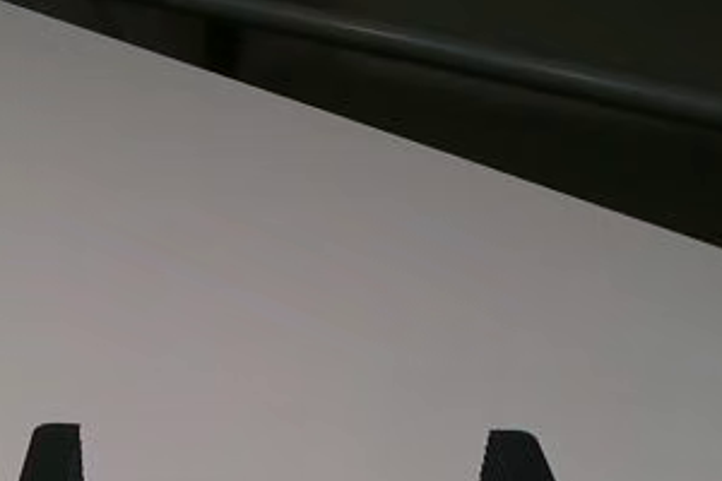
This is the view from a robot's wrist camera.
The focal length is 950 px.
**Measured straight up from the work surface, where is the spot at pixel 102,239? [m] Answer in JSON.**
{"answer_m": 0.000}

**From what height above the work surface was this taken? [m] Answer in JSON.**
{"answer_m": 0.264}

